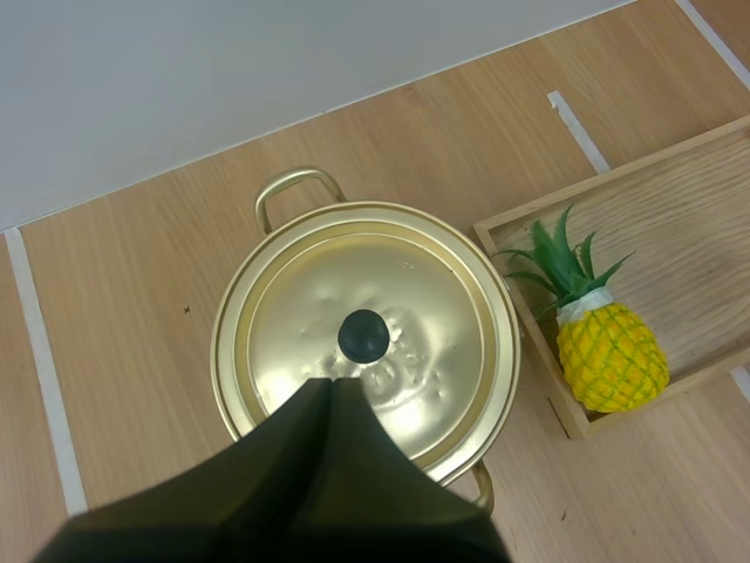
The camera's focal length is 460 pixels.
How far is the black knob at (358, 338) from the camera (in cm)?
23.5
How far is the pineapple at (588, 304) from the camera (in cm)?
27.1
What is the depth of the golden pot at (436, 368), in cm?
25.7
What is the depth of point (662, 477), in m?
0.30
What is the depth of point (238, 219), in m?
0.35
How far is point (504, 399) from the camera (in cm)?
24.3
